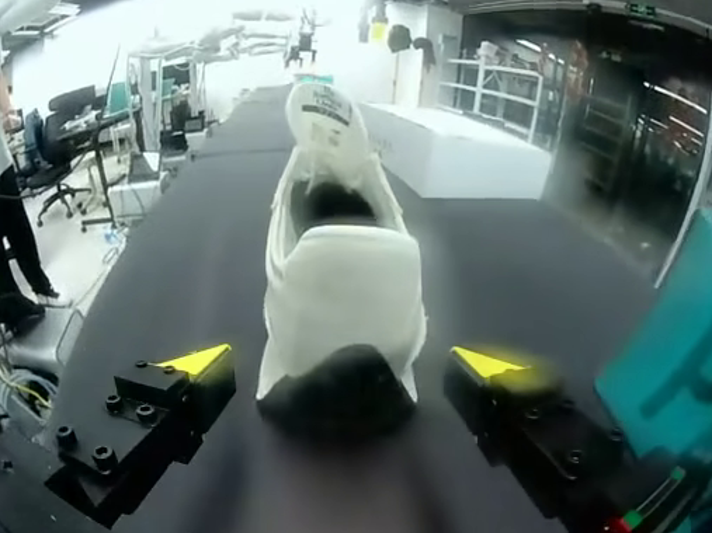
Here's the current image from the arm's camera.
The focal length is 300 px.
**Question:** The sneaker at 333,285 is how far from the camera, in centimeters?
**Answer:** About 10 centimeters.

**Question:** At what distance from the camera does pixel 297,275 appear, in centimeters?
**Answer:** About 10 centimeters.

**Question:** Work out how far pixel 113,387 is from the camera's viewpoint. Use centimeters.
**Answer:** About 14 centimeters.

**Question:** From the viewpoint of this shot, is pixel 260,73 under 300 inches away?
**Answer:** Yep.

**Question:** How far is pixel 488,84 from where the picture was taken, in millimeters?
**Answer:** About 3395 millimeters.

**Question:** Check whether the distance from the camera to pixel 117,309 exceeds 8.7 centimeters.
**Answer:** Yep.

